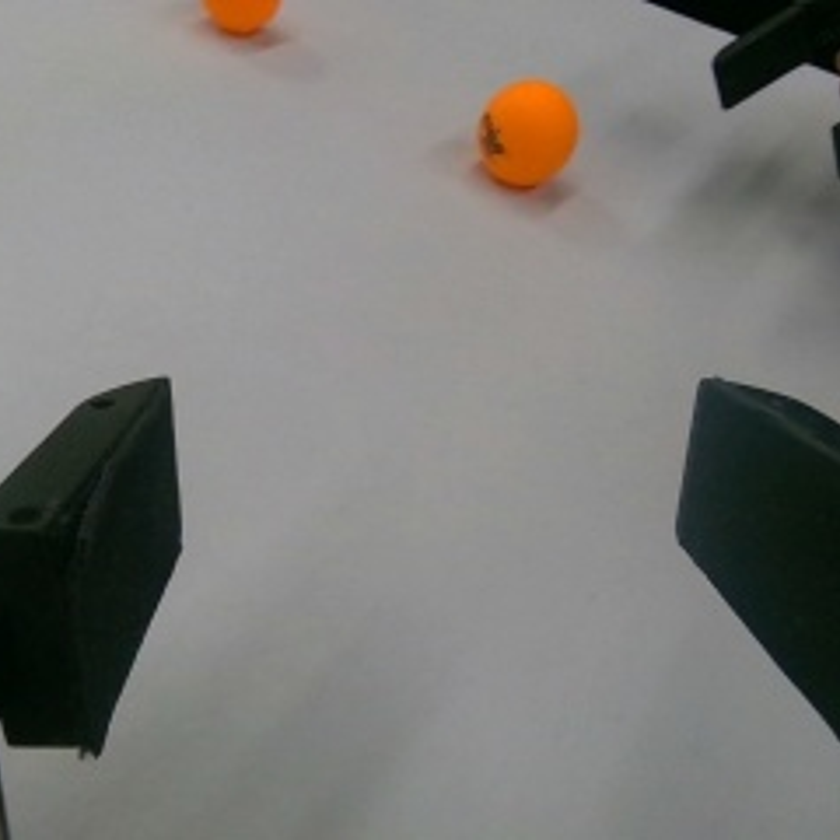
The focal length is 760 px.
Input: how wide the orange ball at pixel (530, 120) is in cm?
Output: 3.7 cm
Input: From where this photo was taken, how far away is the orange ball at pixel (530, 120) in cm?
Output: 29.1 cm
